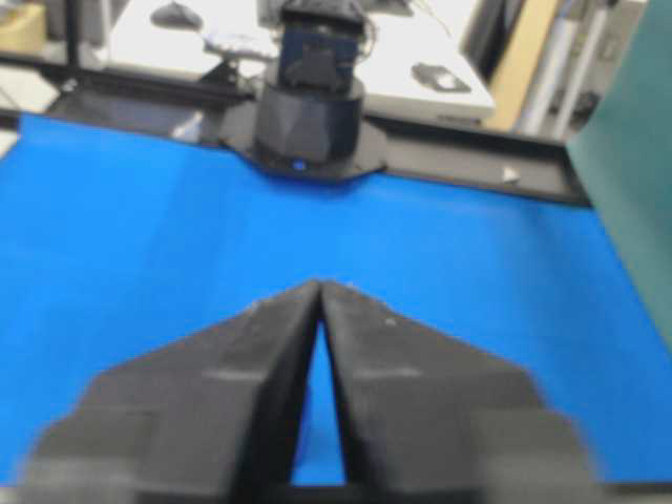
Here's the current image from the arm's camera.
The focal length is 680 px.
Operator: How long would a straight line from pixel x=641, y=231 to pixel x=29, y=141 be? Give it in centimeters. Answer in JSON.
Robot: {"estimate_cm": 65.5}
Operator: Is the separation between pixel x=626, y=339 and the camera under 27 cm? Answer in JSON.
Robot: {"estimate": false}
Operator: Please tell me whether pixel x=29, y=141 or pixel x=613, y=394 is farther from the camera. Answer in JSON.
Robot: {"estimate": "pixel x=29, y=141"}
Operator: Quick one: depth of pixel x=505, y=238? Give it in centimeters. Answer in JSON.
Robot: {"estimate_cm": 73.1}
